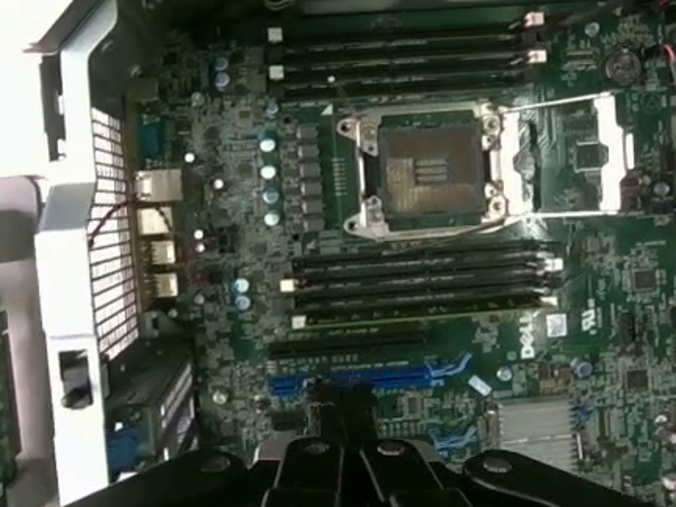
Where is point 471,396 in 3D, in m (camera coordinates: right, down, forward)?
(0.077, 0.082, 0.365)

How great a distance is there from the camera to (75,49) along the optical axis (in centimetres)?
20.6

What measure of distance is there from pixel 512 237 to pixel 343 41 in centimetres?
14.7

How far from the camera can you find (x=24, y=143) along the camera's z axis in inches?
13.89

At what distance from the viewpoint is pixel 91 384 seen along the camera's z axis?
20.1cm

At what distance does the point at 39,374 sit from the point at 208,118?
7.22 inches

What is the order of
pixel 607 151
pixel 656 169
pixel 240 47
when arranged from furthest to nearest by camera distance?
pixel 656 169, pixel 240 47, pixel 607 151

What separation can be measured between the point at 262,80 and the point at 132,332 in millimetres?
152

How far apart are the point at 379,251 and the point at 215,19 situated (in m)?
0.158

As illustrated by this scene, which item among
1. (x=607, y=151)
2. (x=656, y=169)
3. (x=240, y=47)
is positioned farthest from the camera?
(x=656, y=169)

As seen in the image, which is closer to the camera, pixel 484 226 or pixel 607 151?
pixel 607 151

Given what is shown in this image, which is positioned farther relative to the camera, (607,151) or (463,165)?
(463,165)

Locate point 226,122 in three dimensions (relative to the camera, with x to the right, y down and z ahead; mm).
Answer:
(-63, -74, 342)

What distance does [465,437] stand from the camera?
1.200ft

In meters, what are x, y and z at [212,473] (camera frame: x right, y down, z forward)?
(-0.020, 0.035, 0.100)

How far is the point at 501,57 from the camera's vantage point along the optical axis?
1.140 ft

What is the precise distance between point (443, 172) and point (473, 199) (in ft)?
0.074

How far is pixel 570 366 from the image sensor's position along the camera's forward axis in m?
0.367

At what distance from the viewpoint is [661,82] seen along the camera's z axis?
0.358m

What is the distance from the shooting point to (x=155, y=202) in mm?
316

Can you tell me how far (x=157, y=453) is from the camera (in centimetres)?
25.0

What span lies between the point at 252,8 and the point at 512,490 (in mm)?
288

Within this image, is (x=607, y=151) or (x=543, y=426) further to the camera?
(x=543, y=426)
